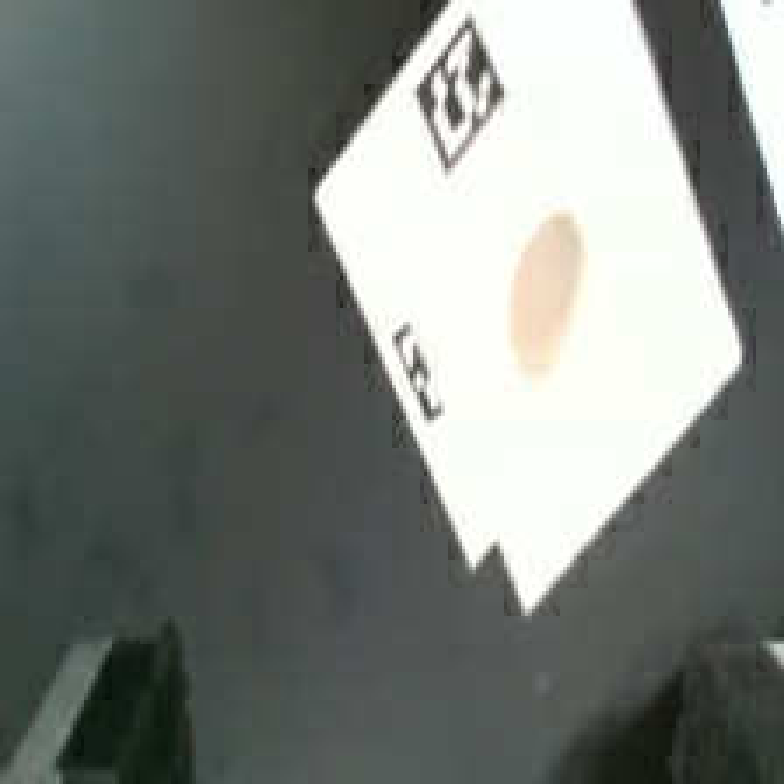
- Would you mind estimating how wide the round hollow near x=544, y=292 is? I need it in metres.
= 0.021
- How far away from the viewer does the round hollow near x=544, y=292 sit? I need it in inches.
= 7.3
